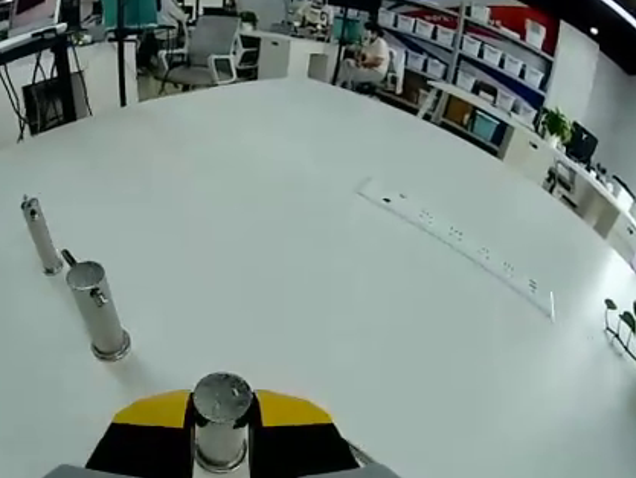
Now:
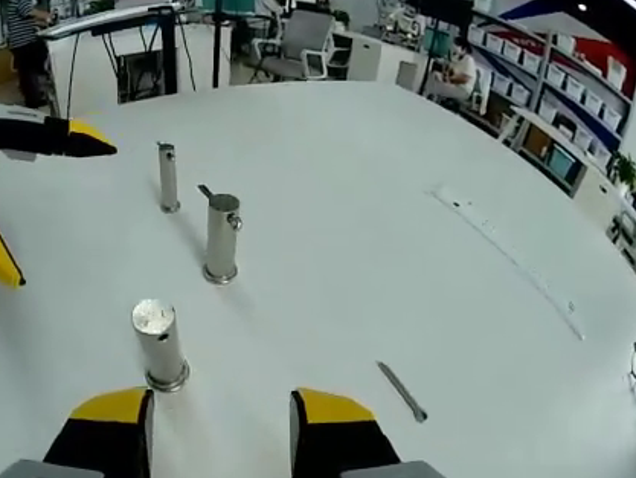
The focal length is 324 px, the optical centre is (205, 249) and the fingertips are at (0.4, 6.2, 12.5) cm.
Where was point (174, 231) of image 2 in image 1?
[59, 297]
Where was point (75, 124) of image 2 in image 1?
out of view
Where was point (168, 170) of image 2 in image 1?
[37, 228]
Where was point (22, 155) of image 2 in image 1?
out of view
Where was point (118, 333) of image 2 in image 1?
[23, 419]
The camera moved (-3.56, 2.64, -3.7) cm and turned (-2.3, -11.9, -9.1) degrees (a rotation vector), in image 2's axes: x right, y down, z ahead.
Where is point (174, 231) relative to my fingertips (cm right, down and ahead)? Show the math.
Match in image 1: (59, 297)
Lens distortion: too large to triangulate
Depth by eye ≈ 27.6 cm
Right of the camera = (x - centre x) × depth / focal length = (174 - 205) × 27.6 / 324 = -2.6 cm
Down from the camera = (y - centre y) × depth / focal length = (231 - 249) × 27.6 / 324 = -1.5 cm
From the fingertips = (right, down, depth) - fingertips = (-2.6, -1.5, 27.6) - (0.4, 6.2, 12.5) = (-3.0, -7.7, 15.1) cm
Would closing now pinch that exact spot? no
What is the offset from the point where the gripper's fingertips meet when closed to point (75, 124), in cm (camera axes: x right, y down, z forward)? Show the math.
Match in image 1: out of view, so can't triangulate
Depth by eye ≈ 24.1 cm
Right of the camera ≈ -10.9 cm
Down from the camera ≈ -10.5 cm
From the fingertips = (right, down, depth) - fingertips = (-10.9, -10.5, 24.1) - (0.4, 6.2, 12.5) = (-11.3, -16.7, 11.6) cm
Would closing now pinch that exact spot? no
